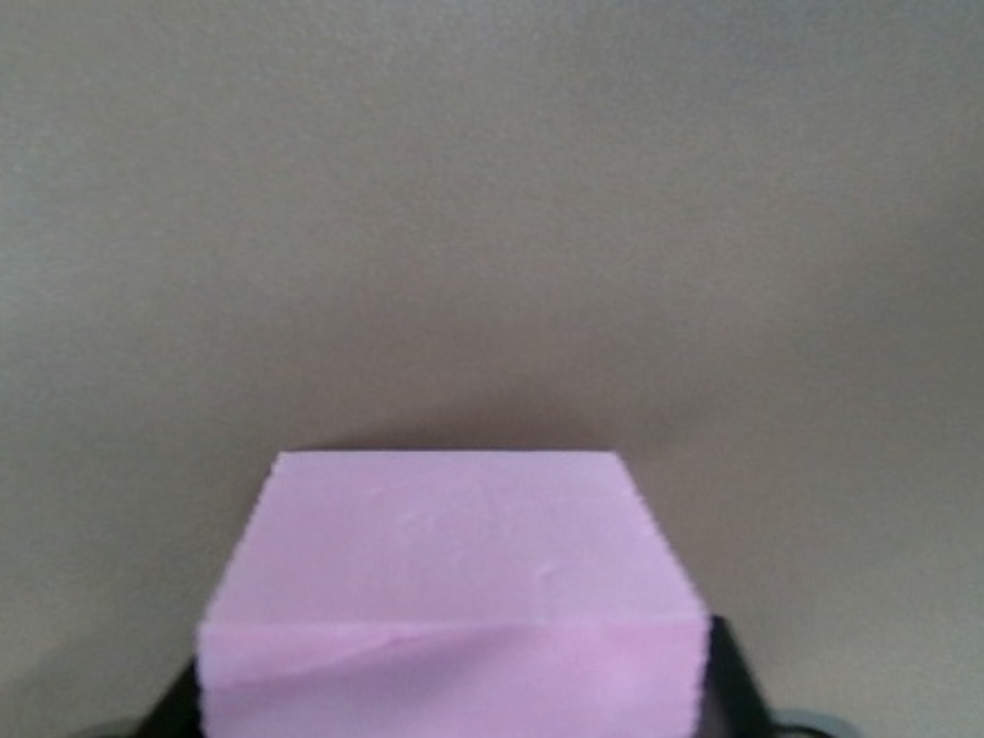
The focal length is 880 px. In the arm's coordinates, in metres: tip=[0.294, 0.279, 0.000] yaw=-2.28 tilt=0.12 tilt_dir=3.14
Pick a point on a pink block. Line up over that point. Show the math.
Pink block: pixel (452, 642)
Where the gripper would land: (472, 621)
Gap right in the picture ≈ -0.003 m
Gap up in the picture ≈ 0.034 m, ignoring height (the point only appears below the landing spot because of the viewpoint)
Picture right, in the arm's axes = (cos(yaw), sin(yaw)) = (cos(-2.28), sin(-2.28)) = (-0.651, -0.759)
Picture up, in the arm's axes = (-sin(yaw), cos(yaw)) = (0.759, -0.651)
Move = gap right × picture right + gap up × picture up = -0.003 × (-0.651, -0.759) + 0.034 × (0.759, -0.651) = (0.028, -0.020) m
Target = tip + move = (0.294, 0.279) + (0.028, -0.020) = (0.322, 0.259) m
Length of the move = √(0.028² + (-0.020)²) = 0.034 m
Lined up already (within 0.02 m)? 0.034 ≥ 0.02, so no
